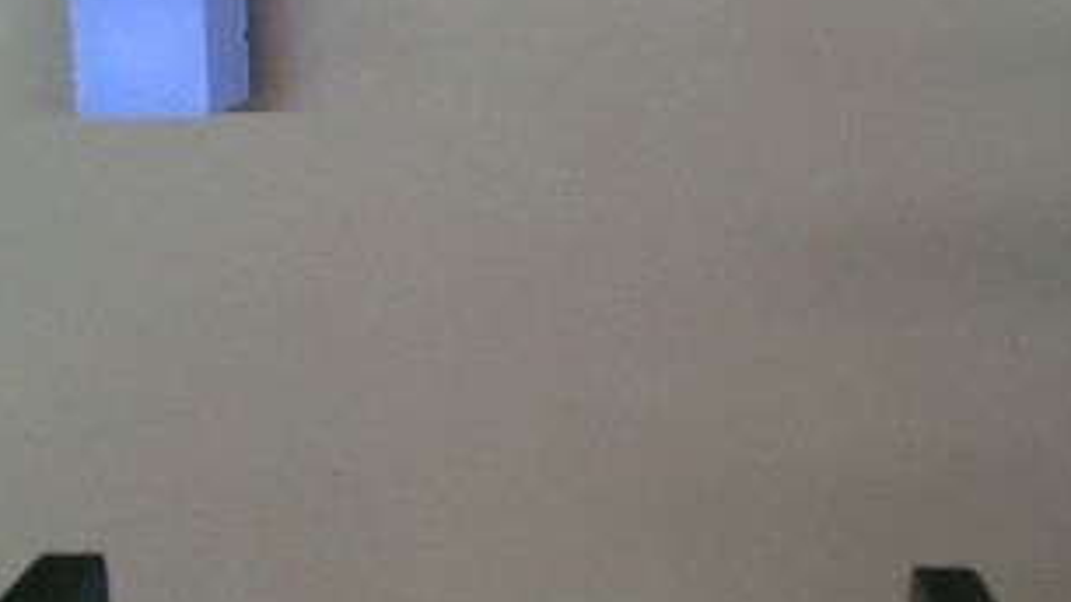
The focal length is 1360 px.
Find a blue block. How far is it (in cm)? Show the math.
Pixel: (159, 40)
Opposite edges: (75, 43), (246, 43)
Apparent size = 246 - 75 = 171 px
Physical size ≈ 7.2 cm
Distance from the camera = focal length * physical size / apparent size = 1360 * 7.2 / 171 = 57.3 cm
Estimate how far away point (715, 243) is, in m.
0.631
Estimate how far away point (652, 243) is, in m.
0.632
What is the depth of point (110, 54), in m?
0.575
